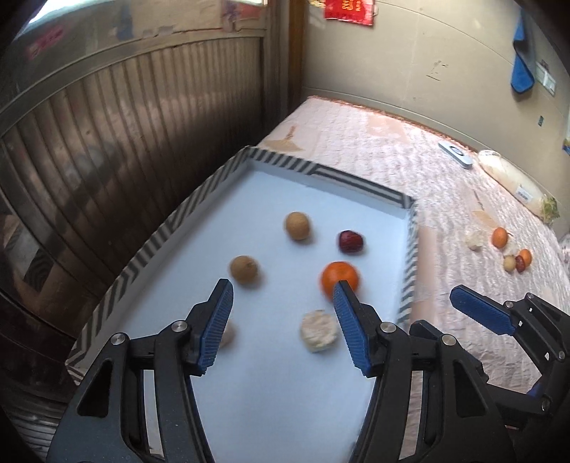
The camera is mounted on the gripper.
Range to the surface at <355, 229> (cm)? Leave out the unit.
23.2

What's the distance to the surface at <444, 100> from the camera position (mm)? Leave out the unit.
509

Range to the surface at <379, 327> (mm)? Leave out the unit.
75

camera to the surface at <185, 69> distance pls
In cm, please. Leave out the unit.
25.6

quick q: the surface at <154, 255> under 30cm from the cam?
yep

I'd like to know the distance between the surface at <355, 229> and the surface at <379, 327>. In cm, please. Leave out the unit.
16.8

